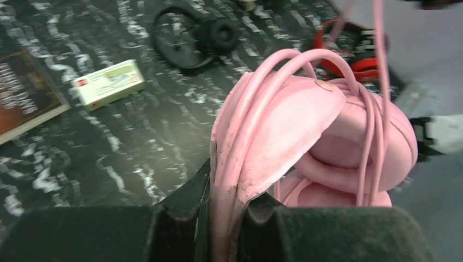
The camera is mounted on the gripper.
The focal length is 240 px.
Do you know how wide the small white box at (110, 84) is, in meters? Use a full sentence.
A grasp on the small white box at (110, 84) requires a jaw opening of about 0.060 m.

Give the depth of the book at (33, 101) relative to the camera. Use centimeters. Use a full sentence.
Relative to the camera, the book at (33, 101) sits at a depth of 41.1 cm.

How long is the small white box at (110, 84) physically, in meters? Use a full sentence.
A ruler laid along the small white box at (110, 84) would read about 0.114 m.

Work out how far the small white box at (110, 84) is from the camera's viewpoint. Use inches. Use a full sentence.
The small white box at (110, 84) has a depth from the camera of 17.1 in.

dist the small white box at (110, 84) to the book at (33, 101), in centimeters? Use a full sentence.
The small white box at (110, 84) and the book at (33, 101) sit about 13.2 cm from each other.

